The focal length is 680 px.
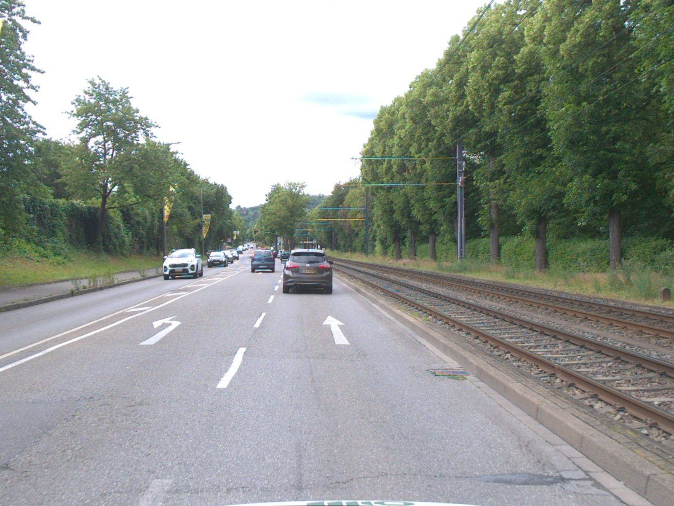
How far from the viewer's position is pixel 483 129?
41437 millimetres

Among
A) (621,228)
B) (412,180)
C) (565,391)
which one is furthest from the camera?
(412,180)

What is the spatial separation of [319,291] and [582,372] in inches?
682

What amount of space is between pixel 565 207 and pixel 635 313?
16.2m

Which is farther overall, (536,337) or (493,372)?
(536,337)

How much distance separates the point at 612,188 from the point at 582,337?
52.3ft

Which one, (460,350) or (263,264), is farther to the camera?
(263,264)

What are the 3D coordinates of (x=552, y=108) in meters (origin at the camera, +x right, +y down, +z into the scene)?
(8.87, -5.68, 28.20)

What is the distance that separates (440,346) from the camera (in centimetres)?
1095

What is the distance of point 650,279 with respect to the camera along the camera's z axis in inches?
859

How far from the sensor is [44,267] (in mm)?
34317

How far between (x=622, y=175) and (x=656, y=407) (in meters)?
22.0

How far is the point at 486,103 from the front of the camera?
114ft

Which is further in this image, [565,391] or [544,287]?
[544,287]

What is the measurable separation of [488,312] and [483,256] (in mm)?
28570

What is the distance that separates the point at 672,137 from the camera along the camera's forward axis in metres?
24.6

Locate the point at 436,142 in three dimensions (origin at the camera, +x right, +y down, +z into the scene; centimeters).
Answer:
(722, -764, 4955)

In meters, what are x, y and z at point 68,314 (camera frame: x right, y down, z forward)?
(-6.75, 1.47, 17.01)

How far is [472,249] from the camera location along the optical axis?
48.7 m

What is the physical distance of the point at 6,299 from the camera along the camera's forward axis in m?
20.8

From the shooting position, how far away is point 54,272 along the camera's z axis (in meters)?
34.2

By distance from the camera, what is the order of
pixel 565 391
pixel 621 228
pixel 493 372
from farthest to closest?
pixel 621 228, pixel 493 372, pixel 565 391

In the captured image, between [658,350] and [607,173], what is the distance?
57.1 ft
